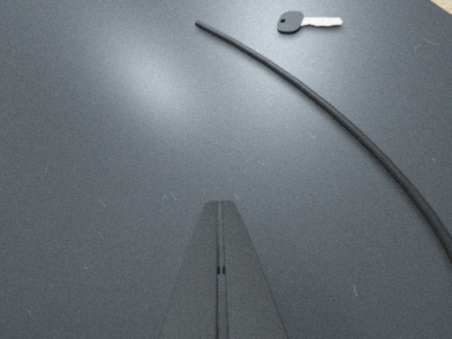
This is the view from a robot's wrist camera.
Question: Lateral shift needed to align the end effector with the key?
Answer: right by 6 cm

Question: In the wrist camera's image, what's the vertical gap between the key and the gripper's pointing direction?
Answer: up by 9 cm

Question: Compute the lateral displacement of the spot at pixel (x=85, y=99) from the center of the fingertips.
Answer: left by 14 cm

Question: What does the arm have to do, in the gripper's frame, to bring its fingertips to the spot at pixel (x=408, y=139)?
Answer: right by 11 cm / up by 2 cm / forward by 3 cm

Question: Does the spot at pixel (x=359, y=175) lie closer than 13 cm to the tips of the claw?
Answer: yep

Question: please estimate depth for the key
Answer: roughly 18 cm

